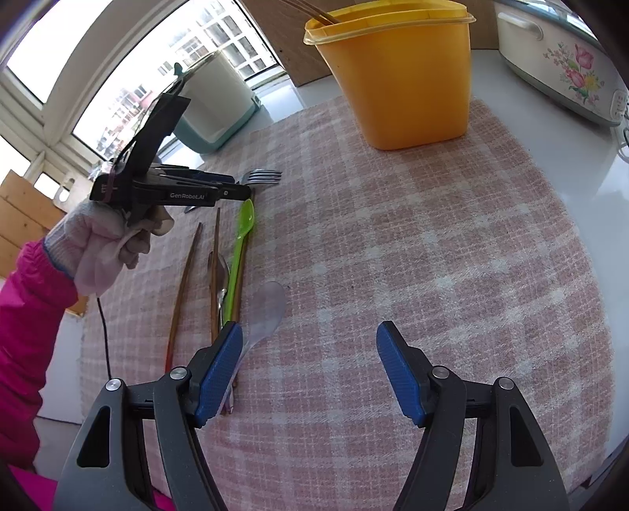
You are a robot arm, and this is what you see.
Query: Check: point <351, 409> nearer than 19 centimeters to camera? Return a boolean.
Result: true
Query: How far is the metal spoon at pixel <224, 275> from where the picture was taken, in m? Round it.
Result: 0.23 meters
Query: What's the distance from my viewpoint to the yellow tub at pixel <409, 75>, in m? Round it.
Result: 0.13 meters
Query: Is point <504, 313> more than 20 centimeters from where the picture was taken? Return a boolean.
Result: false
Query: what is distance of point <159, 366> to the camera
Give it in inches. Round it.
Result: 9 inches
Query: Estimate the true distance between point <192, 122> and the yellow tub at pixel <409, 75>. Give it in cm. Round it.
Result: 32 centimeters
